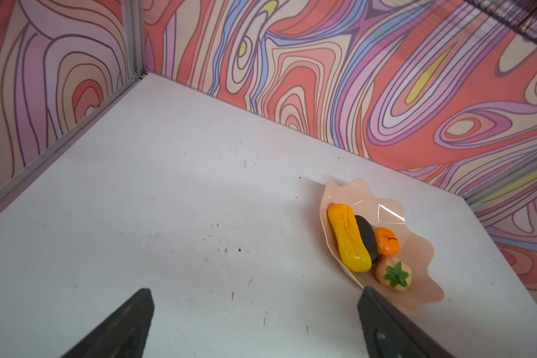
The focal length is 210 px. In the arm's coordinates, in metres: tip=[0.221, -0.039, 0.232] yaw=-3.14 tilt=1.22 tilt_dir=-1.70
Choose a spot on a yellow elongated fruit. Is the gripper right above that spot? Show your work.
Yellow elongated fruit: at (354, 255)
Where the gripper would land: (186, 354)
Gap right in the image ~ 0.250 m
Gap up in the image ~ 0.126 m
Image right, in the arm's axes = (cos(yaw), sin(yaw)) = (cos(-3.14), sin(-3.14)) = (-1.000, -0.002)
Image up, in the arm's axes = (-sin(yaw), cos(yaw)) = (0.002, -1.000)
Move = gap right * image right + gap up * image up = 0.250 * (-1.000, -0.002) + 0.126 * (0.002, -1.000) = (-0.250, -0.127) m
New position = tip + move = (0.221, -0.039) + (-0.250, -0.127) = (-0.029, -0.166) m
Distance to move = sqrt((-0.250)**2 + (-0.127)**2) = 0.280 m
Lined up (within 0.02 m)? 0.280 >= 0.02, so no
